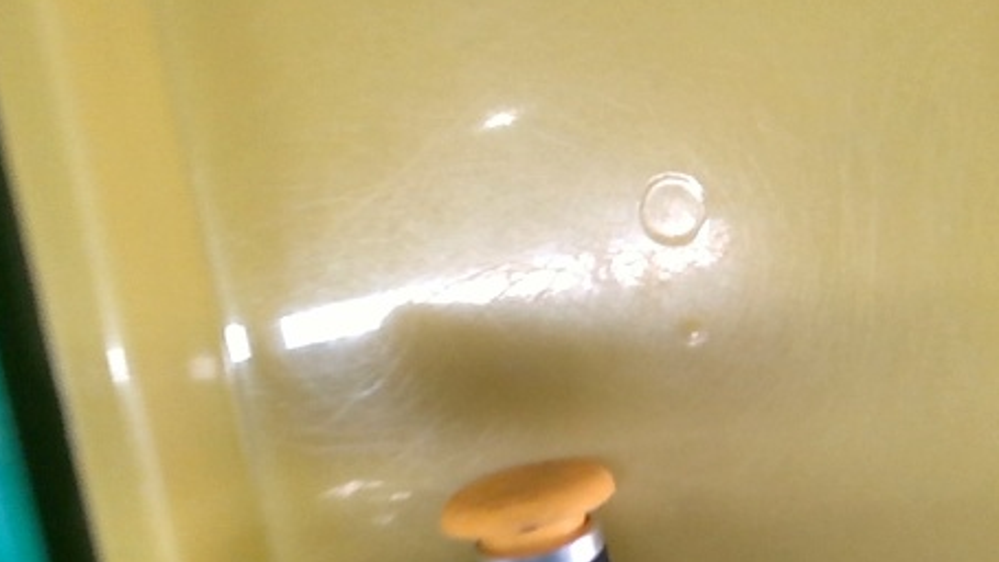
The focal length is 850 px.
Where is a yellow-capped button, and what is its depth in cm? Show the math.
Pixel: (525, 510)
Edges: (442, 526), (614, 492)
Span in pixels = √((614 - 442)² + (526 - 492)²) = 175 px
Physical span ≈ 4.1 cm
Depth = focal length × physical span / span in pixels = 850 × 4.1 / 175 = 19.9 cm
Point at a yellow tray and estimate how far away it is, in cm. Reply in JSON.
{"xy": [921, 372], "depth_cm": 21.0}
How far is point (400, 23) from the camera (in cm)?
19.3
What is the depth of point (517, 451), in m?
0.204
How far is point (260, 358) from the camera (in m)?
0.198
